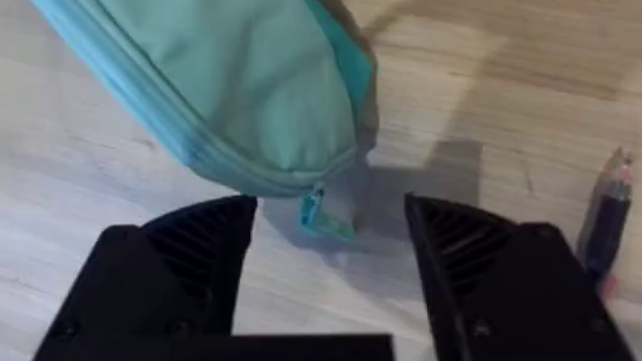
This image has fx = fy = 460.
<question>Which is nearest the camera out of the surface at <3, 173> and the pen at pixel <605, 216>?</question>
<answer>The pen at pixel <605, 216>.</answer>
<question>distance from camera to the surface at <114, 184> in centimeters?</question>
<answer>28.0 cm.</answer>
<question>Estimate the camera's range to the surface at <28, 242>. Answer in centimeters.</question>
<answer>31.5 cm.</answer>
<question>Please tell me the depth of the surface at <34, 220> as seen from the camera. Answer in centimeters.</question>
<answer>30.7 cm.</answer>
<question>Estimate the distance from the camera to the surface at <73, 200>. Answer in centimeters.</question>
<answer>29.2 cm.</answer>
